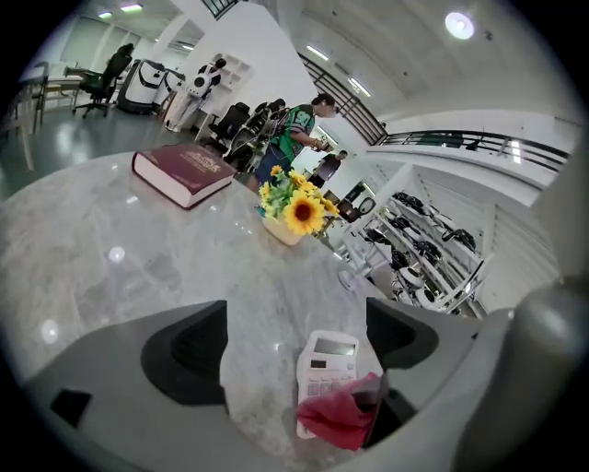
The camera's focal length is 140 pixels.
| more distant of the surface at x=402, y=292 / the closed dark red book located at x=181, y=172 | the surface at x=402, y=292 |
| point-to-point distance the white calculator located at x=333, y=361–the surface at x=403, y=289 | 172.7 centimeters |
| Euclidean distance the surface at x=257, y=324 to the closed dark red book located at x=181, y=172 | 28.9 centimeters |
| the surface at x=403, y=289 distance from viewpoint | 133.9 centimeters |
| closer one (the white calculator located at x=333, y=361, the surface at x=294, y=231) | the white calculator located at x=333, y=361 |
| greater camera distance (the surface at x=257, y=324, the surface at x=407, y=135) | the surface at x=407, y=135 |
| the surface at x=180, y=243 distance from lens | 17.0 centimeters |
